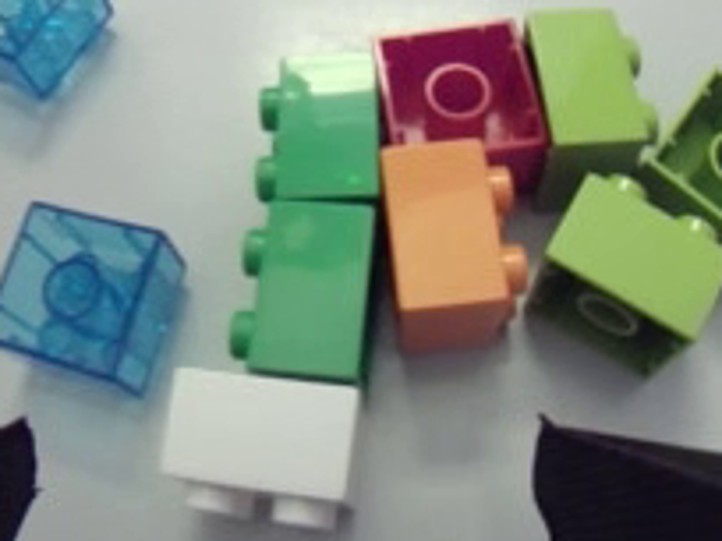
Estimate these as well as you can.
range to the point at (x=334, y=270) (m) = 0.14
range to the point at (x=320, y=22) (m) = 0.19
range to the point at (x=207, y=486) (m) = 0.14
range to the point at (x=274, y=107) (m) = 0.15
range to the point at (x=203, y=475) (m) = 0.13
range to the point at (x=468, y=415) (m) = 0.16
